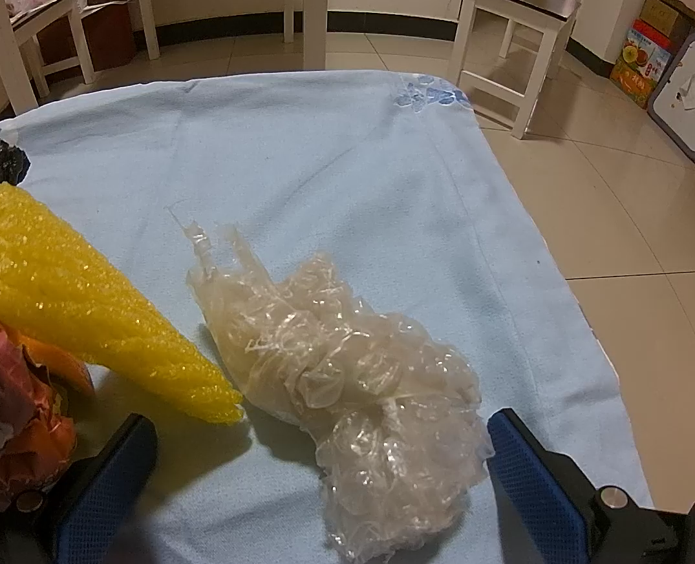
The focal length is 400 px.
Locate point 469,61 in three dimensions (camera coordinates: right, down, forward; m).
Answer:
(0.549, -0.981, 1.520)

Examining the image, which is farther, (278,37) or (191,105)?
(278,37)

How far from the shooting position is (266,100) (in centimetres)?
21.7

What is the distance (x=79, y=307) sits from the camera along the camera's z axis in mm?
65

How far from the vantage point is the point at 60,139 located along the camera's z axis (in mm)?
196

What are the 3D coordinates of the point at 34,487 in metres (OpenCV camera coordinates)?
(-0.068, 0.044, 0.058)

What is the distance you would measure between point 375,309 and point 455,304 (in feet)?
0.098

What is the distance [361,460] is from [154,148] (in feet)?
0.643

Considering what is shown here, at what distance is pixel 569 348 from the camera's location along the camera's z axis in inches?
5.10

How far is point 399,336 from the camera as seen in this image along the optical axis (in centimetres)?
9.5

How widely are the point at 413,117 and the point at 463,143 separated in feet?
0.114

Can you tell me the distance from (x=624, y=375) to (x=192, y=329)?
34.58 inches

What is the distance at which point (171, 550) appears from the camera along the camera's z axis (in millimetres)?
86

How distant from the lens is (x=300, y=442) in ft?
0.364

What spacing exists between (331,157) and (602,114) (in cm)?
188.7

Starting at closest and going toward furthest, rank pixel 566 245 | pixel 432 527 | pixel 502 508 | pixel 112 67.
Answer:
pixel 432 527, pixel 502 508, pixel 566 245, pixel 112 67

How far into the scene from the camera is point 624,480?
0.101m

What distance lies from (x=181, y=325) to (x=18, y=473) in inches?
3.30

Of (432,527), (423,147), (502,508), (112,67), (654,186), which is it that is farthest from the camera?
(112,67)

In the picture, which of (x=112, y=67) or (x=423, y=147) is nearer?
(x=423, y=147)

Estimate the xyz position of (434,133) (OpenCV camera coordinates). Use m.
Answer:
(0.049, -0.082, 0.208)

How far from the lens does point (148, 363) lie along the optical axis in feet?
0.255

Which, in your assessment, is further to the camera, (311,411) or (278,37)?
(278,37)
